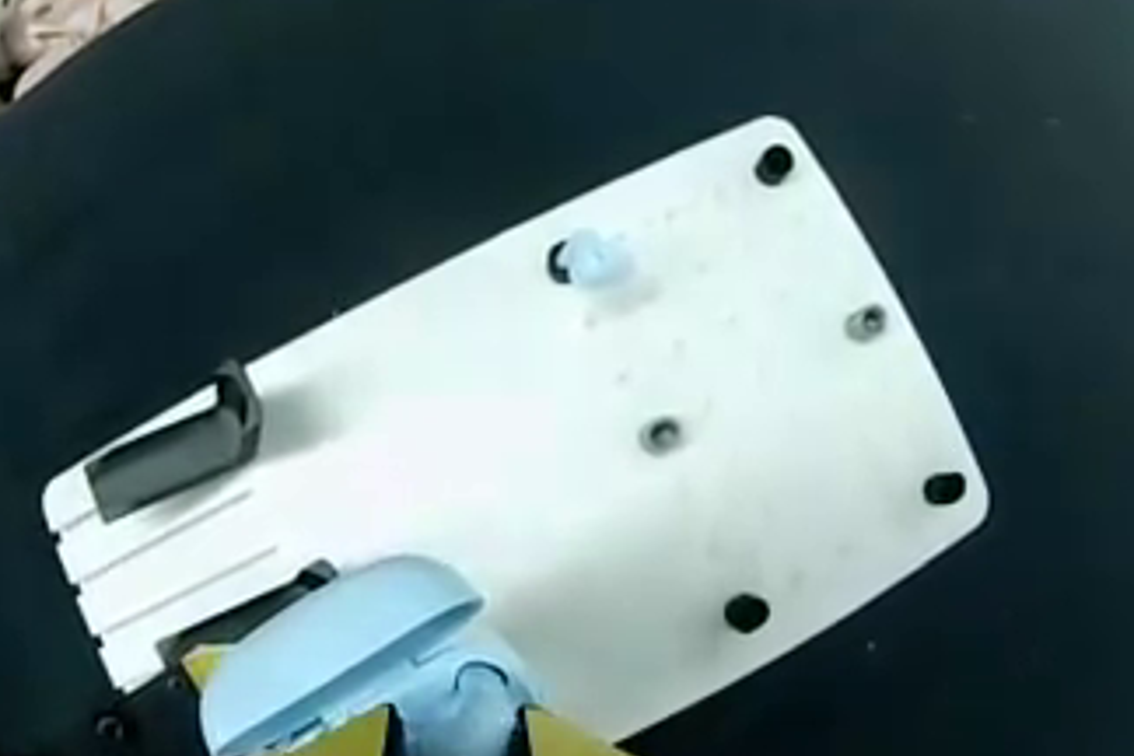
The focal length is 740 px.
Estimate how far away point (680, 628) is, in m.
0.213
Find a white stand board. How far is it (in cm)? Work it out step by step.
Location: (463, 421)
Endpoints: (403, 288), (631, 733)
Span in pixels = √((631 - 403)² + (733 - 288)²) = 500 px
True span ≈ 15.8 cm
Depth = focal length · true span / span in pixels = 740 · 15.8 / 500 = 23.4 cm
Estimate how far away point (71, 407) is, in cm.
24.9
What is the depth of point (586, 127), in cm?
24.0
